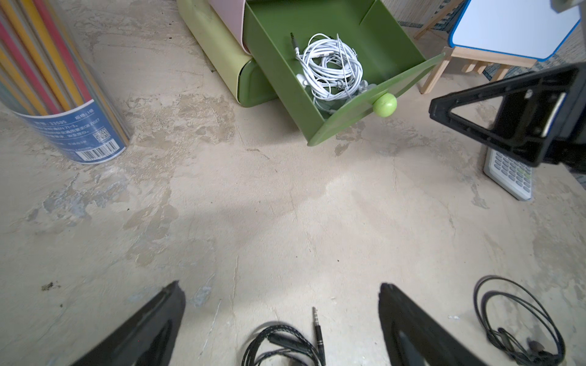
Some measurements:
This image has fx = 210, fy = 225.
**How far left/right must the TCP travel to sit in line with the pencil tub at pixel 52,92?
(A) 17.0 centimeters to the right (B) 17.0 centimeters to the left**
(B) 17.0 centimeters to the left

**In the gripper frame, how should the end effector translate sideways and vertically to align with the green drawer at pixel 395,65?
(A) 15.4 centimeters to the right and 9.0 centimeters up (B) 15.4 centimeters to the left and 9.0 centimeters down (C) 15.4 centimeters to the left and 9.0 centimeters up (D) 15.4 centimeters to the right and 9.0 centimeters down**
(A) 15.4 centimeters to the right and 9.0 centimeters up

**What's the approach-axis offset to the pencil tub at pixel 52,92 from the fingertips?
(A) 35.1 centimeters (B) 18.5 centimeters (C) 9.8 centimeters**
(C) 9.8 centimeters

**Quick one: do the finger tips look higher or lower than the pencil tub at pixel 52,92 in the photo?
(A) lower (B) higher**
(A) lower

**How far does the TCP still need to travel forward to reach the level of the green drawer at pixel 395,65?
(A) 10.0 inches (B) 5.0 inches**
(A) 10.0 inches

